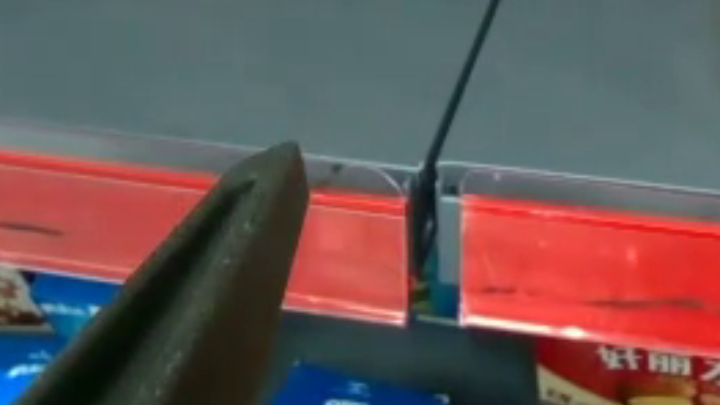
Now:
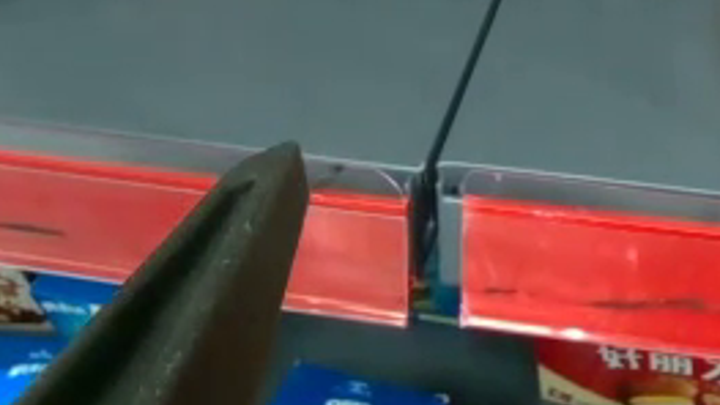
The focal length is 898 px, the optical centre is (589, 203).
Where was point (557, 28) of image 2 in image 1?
[555, 29]
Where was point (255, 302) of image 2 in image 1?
on the gripper
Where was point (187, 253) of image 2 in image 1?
on the gripper
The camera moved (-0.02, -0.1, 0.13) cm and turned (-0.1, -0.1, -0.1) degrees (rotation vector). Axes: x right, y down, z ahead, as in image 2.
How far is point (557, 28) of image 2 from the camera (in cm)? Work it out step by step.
Same point in image 1: (555, 29)
Lens distortion: small
Corrected for the turn = (555, 29) rotated by (0.1, 0.1, 0.1) degrees = (557, 27)
Disparity in y = 27 − 28 = -1 px, too small to triangulate
Depth ≈ 30.9 cm
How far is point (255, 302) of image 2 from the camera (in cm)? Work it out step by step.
Same point in image 1: it moves with the camera, so can't triangulate
Depth ≈ 10.1 cm
